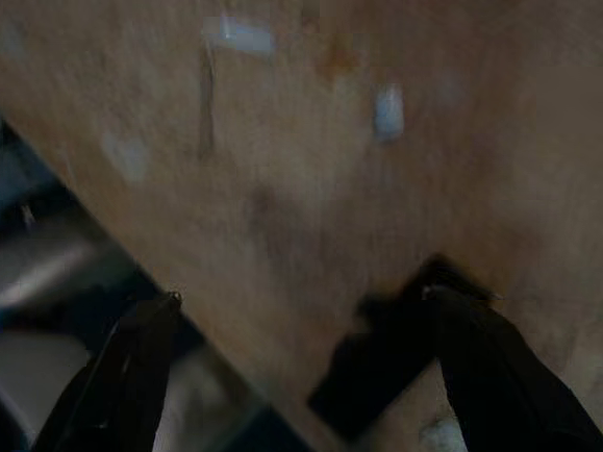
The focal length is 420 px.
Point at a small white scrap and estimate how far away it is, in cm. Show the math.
Position in the image: (388, 119)
Endpoints: (389, 85), (389, 141)
Size in pixels = 141 - 85 = 56 px
Actual size: about 2.3 cm
Distance from the camera = focal length * actual size / size in pixels = 420 * 2.3 / 56 = 17.2 cm
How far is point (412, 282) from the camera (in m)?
0.179
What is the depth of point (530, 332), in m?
0.162
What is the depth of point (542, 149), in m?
0.157
